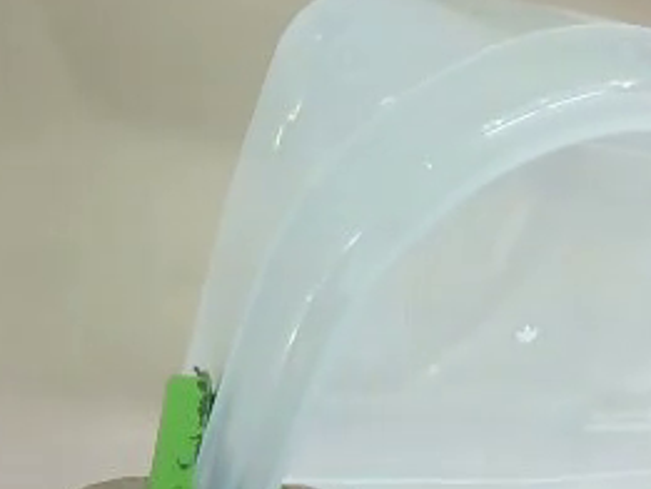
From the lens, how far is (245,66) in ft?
0.981

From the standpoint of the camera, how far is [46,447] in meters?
0.357

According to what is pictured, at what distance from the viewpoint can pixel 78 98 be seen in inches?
11.31

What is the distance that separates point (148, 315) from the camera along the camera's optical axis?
1.108 ft

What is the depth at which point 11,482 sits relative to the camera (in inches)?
14.28

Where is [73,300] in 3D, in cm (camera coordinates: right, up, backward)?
(-9.3, -2.1, -32.5)

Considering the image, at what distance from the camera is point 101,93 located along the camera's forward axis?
0.289 metres

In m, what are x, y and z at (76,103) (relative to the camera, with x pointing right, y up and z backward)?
(-0.082, 0.047, -0.288)

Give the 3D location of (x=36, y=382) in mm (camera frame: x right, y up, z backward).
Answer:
(-112, -55, -339)

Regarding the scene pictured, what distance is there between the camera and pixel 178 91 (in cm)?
29.6

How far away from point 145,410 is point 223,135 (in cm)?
12.3

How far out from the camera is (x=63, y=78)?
282 millimetres

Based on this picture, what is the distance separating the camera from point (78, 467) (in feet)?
1.205

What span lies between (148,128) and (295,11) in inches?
2.50
